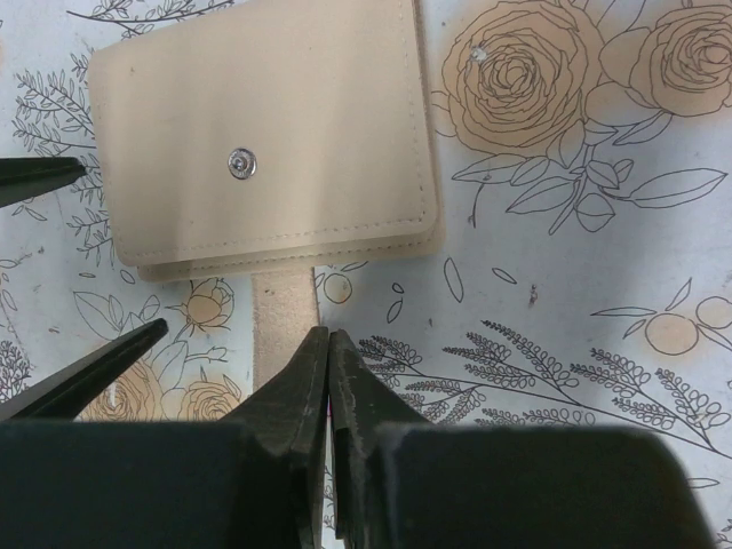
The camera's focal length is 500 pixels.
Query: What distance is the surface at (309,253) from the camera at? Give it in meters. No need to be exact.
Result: 0.15 meters.
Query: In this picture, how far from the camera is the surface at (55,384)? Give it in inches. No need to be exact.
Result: 5 inches.
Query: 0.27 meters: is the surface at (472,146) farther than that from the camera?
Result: No.
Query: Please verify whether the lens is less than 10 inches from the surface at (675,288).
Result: Yes.
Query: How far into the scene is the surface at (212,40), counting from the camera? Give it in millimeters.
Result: 140 millimeters.
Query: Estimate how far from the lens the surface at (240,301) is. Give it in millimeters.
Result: 162 millimeters.
